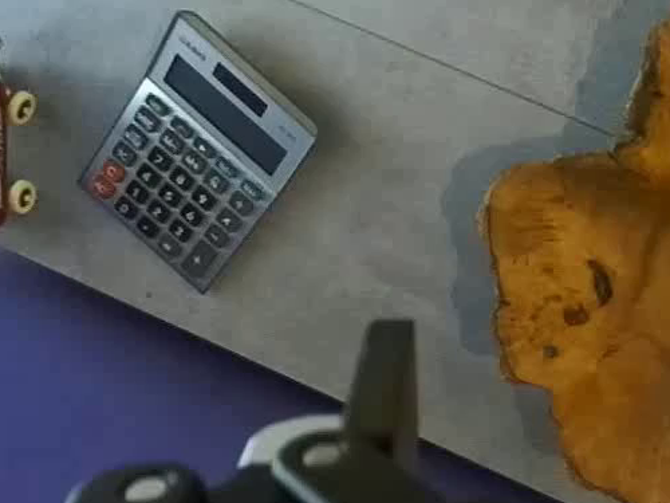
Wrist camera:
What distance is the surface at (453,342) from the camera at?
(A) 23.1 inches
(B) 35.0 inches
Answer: (A)
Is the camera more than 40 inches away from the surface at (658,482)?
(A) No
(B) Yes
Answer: (A)
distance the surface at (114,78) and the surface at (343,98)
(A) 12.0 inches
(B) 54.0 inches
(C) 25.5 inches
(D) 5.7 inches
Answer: (D)
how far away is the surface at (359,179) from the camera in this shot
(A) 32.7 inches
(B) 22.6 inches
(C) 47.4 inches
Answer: (B)
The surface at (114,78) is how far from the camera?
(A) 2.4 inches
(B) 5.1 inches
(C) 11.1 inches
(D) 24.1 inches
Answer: (D)
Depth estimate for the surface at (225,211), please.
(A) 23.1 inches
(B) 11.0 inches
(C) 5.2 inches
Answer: (A)
